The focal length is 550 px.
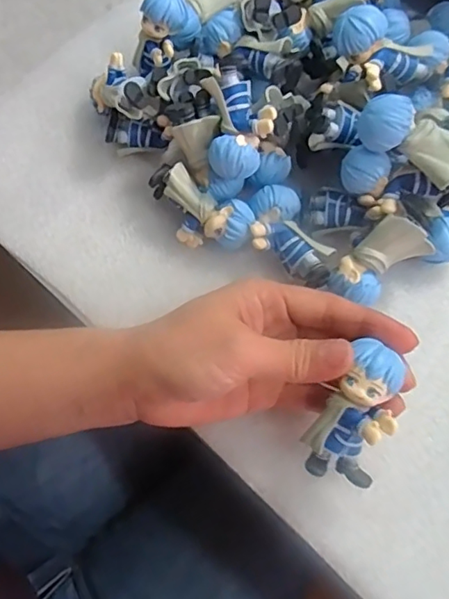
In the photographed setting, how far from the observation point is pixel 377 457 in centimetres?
29.5

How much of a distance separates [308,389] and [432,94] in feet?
0.622

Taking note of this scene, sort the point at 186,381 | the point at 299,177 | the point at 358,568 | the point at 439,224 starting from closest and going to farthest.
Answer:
1. the point at 186,381
2. the point at 358,568
3. the point at 439,224
4. the point at 299,177

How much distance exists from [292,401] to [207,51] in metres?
0.208

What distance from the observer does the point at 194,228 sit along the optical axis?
0.308 m

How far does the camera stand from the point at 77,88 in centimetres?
34.9

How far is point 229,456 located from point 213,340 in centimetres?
7.6

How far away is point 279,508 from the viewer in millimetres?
279

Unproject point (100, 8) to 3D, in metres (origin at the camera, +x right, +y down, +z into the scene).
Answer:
(-0.091, -0.213, 0.374)

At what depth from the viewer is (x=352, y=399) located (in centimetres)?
24.6

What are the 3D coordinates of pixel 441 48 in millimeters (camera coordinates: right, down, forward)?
(122, -144, 314)

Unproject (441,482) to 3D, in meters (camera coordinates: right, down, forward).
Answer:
(0.104, 0.088, 0.291)

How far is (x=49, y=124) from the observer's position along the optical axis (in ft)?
1.114

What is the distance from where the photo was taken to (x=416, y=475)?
292mm

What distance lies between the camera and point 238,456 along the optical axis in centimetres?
28.9

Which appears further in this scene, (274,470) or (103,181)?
(103,181)

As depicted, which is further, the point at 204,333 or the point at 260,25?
the point at 260,25

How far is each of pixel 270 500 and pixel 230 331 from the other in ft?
0.305

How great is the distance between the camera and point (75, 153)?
336 millimetres

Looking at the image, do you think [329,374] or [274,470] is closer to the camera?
[329,374]

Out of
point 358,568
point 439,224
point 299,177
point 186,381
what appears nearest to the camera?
point 186,381

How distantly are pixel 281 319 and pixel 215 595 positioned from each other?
25.0cm
